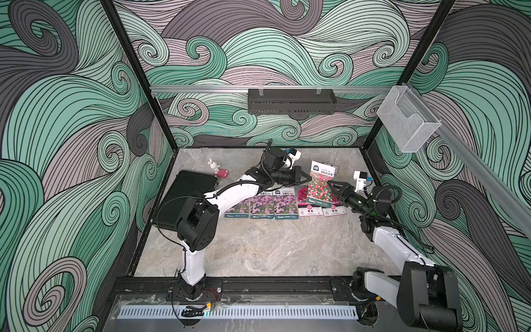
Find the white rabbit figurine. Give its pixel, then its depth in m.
(213, 165), 1.047 m
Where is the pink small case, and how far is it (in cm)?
(221, 173), 110.2 cm
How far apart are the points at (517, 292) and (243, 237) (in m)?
0.838
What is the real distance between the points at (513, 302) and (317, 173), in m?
0.628
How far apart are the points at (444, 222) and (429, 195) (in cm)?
11.3
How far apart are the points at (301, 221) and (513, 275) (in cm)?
63.1
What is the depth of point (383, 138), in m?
1.103
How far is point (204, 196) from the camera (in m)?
0.521
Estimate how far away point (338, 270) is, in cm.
79.5
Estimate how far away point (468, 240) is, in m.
0.663
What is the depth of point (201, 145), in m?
1.271
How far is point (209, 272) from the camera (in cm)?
79.3
